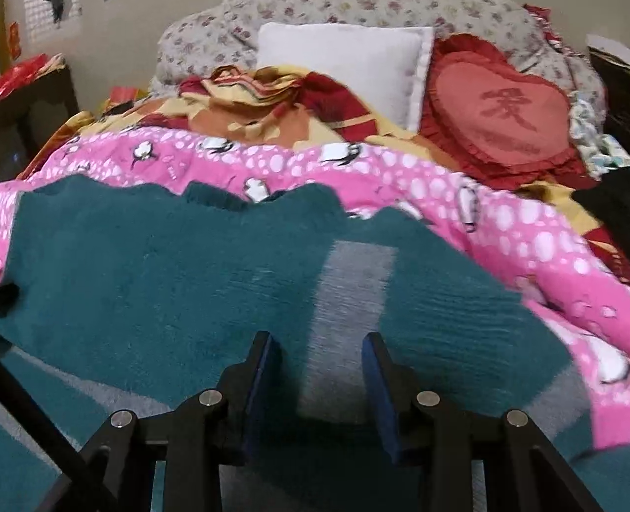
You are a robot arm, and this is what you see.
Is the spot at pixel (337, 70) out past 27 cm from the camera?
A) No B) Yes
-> B
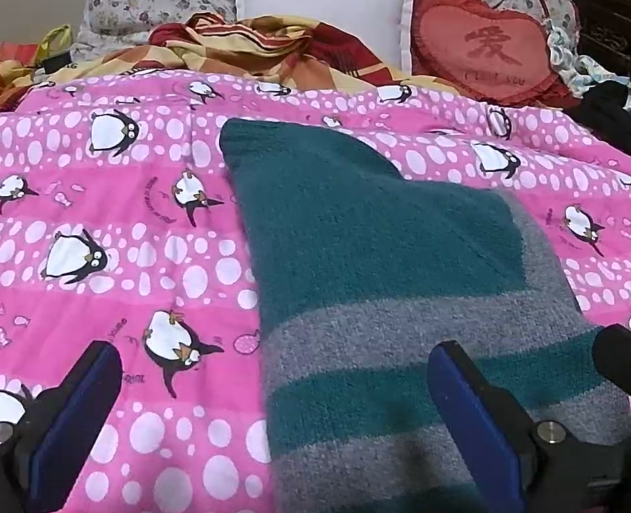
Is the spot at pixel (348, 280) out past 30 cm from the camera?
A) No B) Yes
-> A
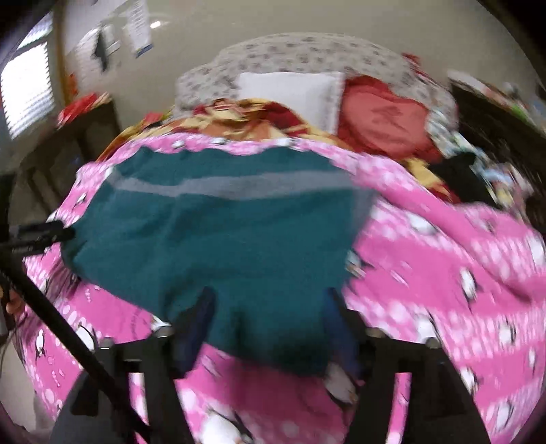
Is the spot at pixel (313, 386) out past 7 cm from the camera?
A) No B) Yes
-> B
